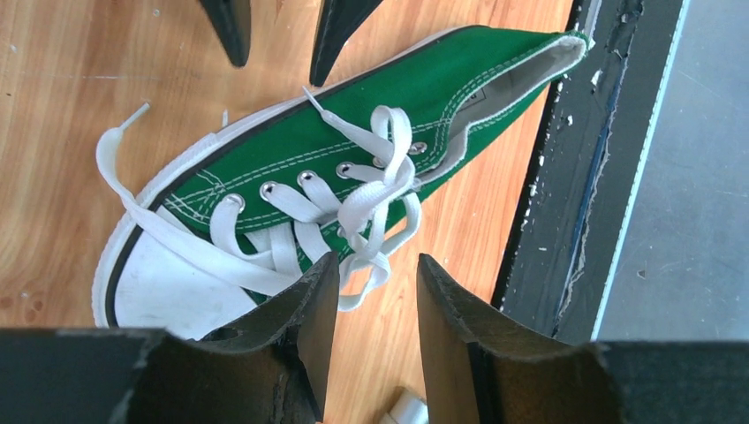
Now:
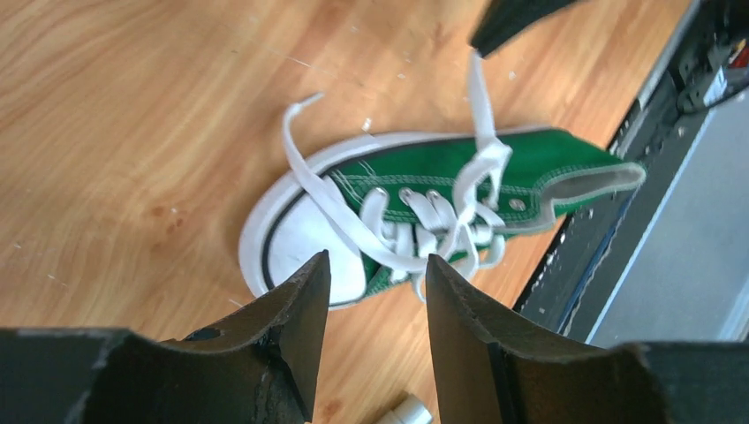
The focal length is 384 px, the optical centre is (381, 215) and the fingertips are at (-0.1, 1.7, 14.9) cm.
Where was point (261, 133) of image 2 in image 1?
[93, 175]
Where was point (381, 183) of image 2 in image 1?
[232, 189]
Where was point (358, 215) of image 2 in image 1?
[207, 240]
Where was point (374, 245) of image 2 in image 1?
[239, 267]
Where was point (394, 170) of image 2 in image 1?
[248, 166]
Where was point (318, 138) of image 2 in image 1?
[168, 154]
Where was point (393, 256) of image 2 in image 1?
[267, 272]
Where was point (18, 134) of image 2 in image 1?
out of view
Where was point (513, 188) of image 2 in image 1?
[415, 129]
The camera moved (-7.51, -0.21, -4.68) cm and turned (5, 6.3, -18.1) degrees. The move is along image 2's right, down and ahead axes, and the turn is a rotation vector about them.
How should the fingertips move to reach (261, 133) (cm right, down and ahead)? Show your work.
In image 1: (93, 175)
Lens distortion: small
Corrected for the turn = (93, 175) rotated by (-5, -6.3, 18.1) degrees = (52, 105)
Shift in x = 52 - 261 = -209 px
Pixels from centre = 52 - 381 = -329 px
Depth = (focal length × move right - pixels from centre × move ahead) / shift = (384 × (-7.51) - (-329) × (-4.68)) / (-209) = (-2883.84 - 1539.72) / (-209) = -4423.56 / (-209) = 21.2 cm
Right of the camera = (x - centre x) × depth / focal length = (261 - 381) × 21.2 / 384 = -6.6 cm
Down from the camera = (y - centre y) × depth / focal length = (133 - 215) × 21.2 / 384 = -4.5 cm
Offset = (right, down, depth) - fingertips = (-6.6, -4.5, 21.2) - (-0.1, 1.7, 14.9) = (-6.5, -6.2, 6.3) cm
If I closed now, would that point be between the fingertips? no
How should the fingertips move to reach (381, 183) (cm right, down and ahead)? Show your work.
In image 1: (232, 189)
Lens distortion: small
Corrected for the turn = (232, 189) rotated by (-5, -6.3, 18.1) degrees = (194, 168)
Shift in x = 194 - 381 = -187 px
Pixels from centre = 194 - 381 = -187 px
Depth = (focal length × move right - pixels from centre × move ahead) / shift = (384 × (-7.51) - (-187) × (-4.68)) / (-187) = (-2883.84 - 875.16) / (-187) = -3759 / (-187) = 20.1 cm
Right of the camera = (x - centre x) × depth / focal length = (381 - 381) × 20.1 / 384 = 0.0 cm
Down from the camera = (y - centre y) × depth / focal length = (183 - 215) × 20.1 / 384 = -1.7 cm
Offset = (right, down, depth) - fingertips = (0.0, -1.7, 20.1) - (-0.1, 1.7, 14.9) = (0.1, -3.4, 5.2) cm
If I closed now, would that point be between the fingertips? no
